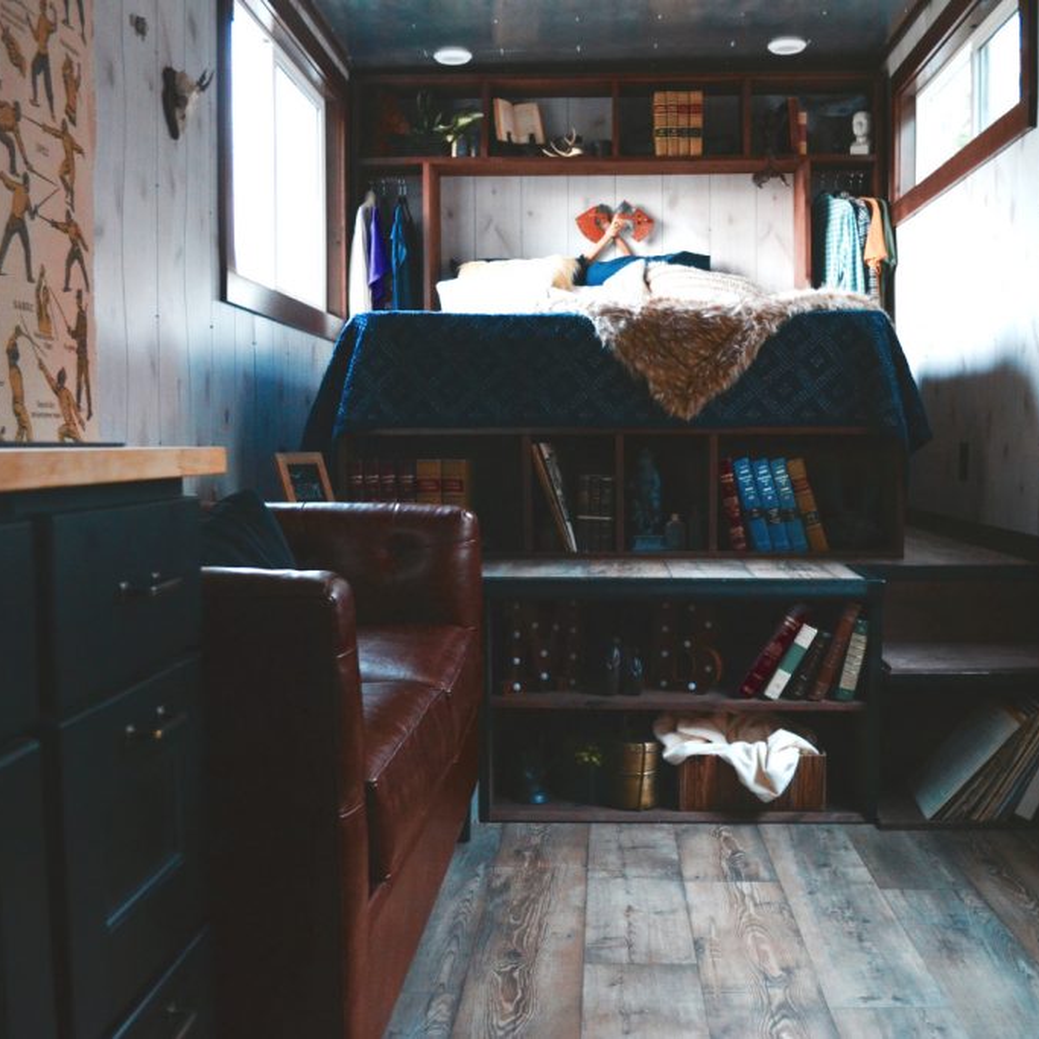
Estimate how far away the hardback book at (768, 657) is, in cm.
277.7
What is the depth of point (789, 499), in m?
3.22
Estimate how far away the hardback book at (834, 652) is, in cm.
273.2
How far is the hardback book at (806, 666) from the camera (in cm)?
276.6
